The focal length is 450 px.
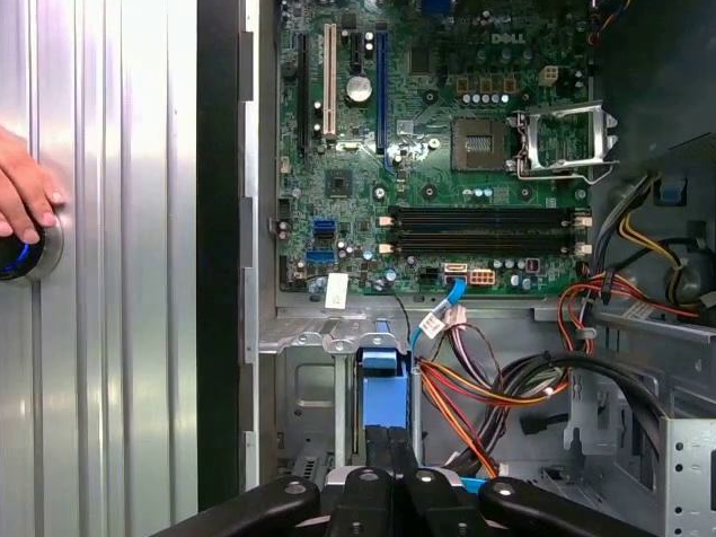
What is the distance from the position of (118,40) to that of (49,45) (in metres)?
0.06

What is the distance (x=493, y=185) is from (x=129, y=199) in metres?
0.30

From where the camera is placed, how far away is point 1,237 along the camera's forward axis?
33.6 cm

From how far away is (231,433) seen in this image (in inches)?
7.84

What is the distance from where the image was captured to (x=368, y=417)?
0.702 feet

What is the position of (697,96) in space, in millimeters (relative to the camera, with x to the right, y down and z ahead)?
(187, -95, 244)

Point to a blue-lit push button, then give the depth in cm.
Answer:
(18,264), 35.1 cm

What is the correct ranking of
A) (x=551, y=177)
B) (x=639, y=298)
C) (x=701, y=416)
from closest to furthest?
(x=701, y=416), (x=639, y=298), (x=551, y=177)

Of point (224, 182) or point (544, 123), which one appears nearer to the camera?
point (224, 182)

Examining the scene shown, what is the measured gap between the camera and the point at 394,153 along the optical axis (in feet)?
1.15

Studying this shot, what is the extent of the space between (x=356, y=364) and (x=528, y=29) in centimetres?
30.1

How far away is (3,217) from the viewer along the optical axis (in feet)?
1.10

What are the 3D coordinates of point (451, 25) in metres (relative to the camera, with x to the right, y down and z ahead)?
(0.074, -0.192, 0.351)

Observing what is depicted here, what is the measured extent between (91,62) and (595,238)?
1.454 feet

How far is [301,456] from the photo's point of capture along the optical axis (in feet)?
1.18

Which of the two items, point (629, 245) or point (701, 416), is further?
point (629, 245)

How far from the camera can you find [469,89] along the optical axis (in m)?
0.35

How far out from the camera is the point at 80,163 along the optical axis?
378mm
